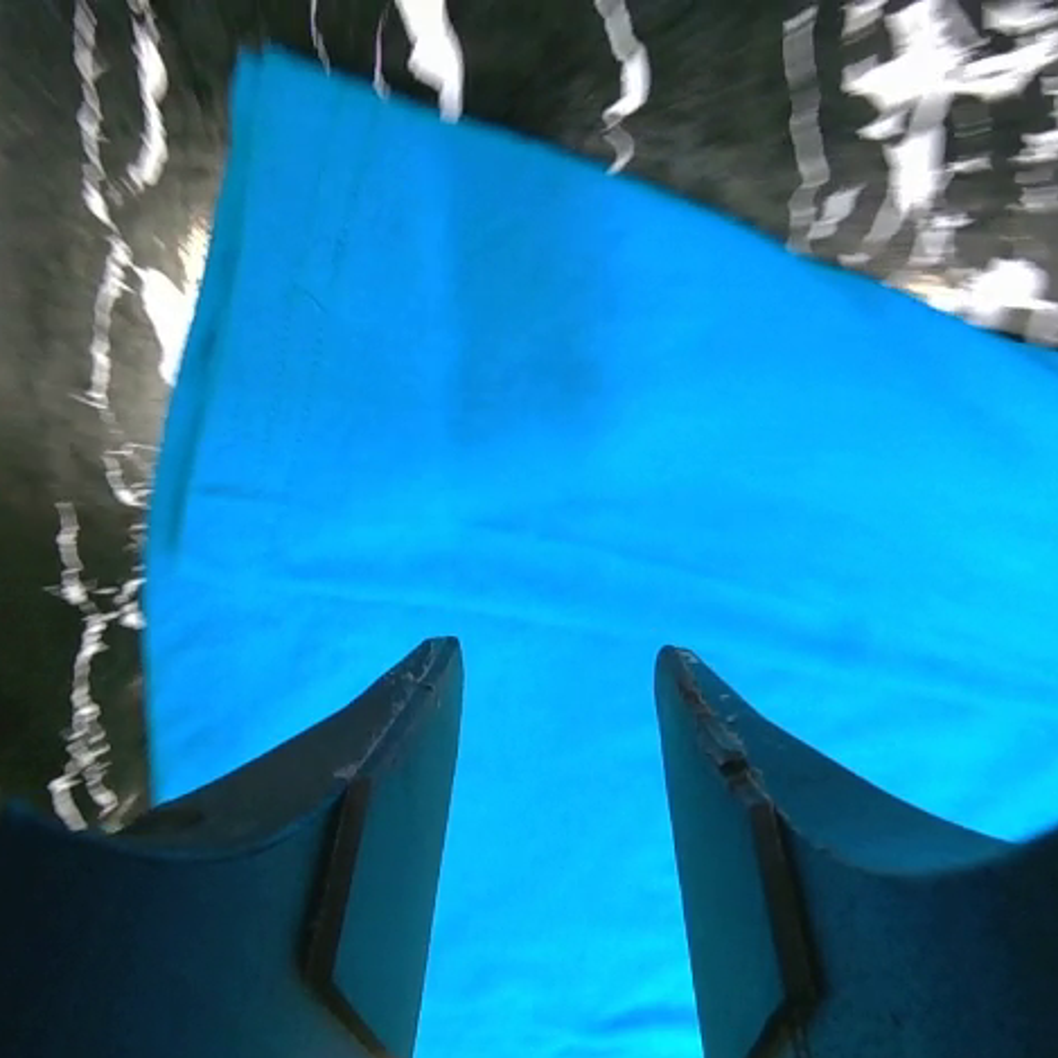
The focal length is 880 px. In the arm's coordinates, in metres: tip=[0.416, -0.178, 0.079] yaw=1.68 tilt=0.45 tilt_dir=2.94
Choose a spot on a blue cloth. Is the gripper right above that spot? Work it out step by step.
Blue cloth: at (513, 404)
Where the gripper would land: (522, 516)
Gap right in the image ≈ -0.002 m
Gap up in the image ≈ 0.027 m
Image right, in the arm's axes = (cos(yaw), sin(yaw)) = (cos(1.68), sin(1.68)) = (-0.109, 0.994)
Image up, in the arm's axes = (-sin(yaw), cos(yaw)) = (-0.994, -0.109)
Move = gap right × image right + gap up × image up = -0.002 × (-0.109, 0.994) + 0.027 × (-0.994, -0.109) = (-0.027, -0.005) m
Goal = tip + move = (0.416, -0.178) + (-0.027, -0.005) = (0.389, -0.183) m
Distance to move = √((-0.027)² + (-0.005)²) = 0.027 m
Lined up (within 0.02 m)? 0.027 ≥ 0.02, so no
